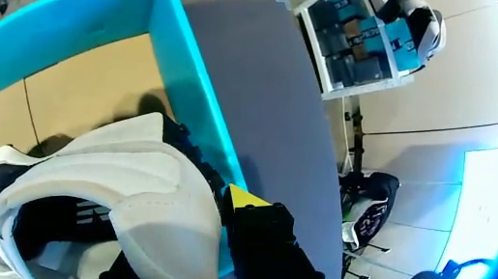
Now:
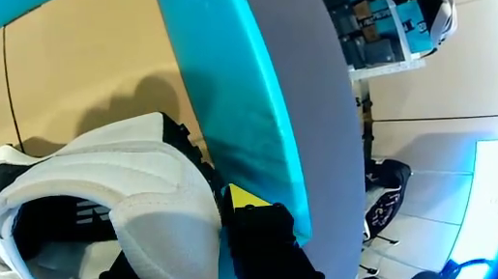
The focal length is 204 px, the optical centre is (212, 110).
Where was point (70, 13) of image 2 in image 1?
[85, 74]
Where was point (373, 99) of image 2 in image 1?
[363, 113]
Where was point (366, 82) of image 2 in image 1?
[356, 97]
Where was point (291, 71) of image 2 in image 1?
[268, 116]
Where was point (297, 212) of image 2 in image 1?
hidden
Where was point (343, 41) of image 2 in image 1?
[333, 59]
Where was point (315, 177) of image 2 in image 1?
[289, 199]
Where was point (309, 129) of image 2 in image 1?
[283, 162]
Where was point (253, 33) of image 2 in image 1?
[224, 133]
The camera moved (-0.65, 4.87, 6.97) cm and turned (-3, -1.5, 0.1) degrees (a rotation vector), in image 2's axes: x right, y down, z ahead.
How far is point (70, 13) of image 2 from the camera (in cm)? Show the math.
In image 1: (85, 74)
Lens distortion: too large to triangulate
Depth ≈ 17.3 cm
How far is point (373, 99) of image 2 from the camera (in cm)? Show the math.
In image 1: (363, 113)
Lens distortion: too large to triangulate
Depth ≈ 142.6 cm
